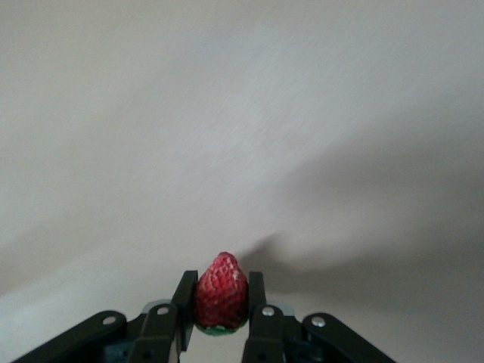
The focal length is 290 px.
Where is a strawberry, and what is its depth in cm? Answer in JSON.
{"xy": [221, 300], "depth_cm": 12.9}
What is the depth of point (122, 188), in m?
0.202
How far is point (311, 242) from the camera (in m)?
0.165
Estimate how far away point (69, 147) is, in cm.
21.3
